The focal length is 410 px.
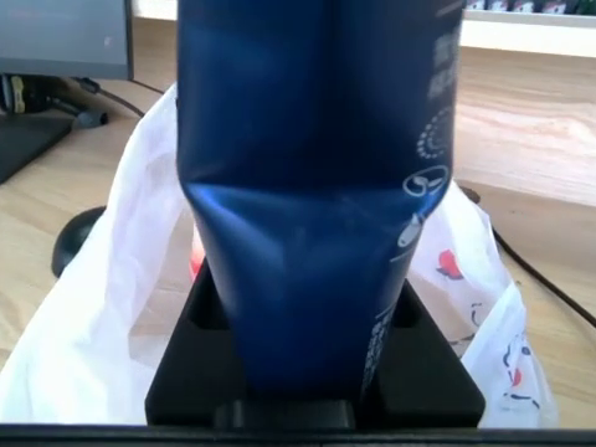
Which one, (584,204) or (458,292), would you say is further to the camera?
(584,204)

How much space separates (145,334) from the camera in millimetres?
256

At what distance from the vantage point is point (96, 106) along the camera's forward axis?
0.607 m

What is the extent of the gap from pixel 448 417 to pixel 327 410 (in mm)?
20

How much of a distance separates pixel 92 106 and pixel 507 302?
0.613 meters

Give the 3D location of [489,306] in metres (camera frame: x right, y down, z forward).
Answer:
(0.113, 0.049, 0.252)

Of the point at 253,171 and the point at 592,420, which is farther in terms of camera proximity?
the point at 592,420

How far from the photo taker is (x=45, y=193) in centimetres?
42.2

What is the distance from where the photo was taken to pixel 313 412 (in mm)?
64

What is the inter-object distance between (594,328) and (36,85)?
2.411ft

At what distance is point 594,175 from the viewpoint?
44.9 centimetres

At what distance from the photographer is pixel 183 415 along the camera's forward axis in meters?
0.064

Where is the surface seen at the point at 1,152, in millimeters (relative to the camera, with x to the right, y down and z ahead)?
(-364, -88, 472)

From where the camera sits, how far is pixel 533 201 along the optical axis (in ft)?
1.537

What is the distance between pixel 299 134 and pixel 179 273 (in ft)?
0.796

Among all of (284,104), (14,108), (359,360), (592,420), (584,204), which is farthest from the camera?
(14,108)

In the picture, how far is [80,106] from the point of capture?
0.606 meters

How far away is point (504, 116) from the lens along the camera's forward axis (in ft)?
1.452

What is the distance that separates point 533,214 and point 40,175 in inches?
21.54

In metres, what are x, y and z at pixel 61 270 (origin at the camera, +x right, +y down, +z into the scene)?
(-0.189, 0.037, 0.311)

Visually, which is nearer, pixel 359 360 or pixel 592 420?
pixel 359 360

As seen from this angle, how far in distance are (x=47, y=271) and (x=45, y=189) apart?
15.4cm

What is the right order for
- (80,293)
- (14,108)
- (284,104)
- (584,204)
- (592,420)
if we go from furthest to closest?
(14,108), (584,204), (592,420), (80,293), (284,104)
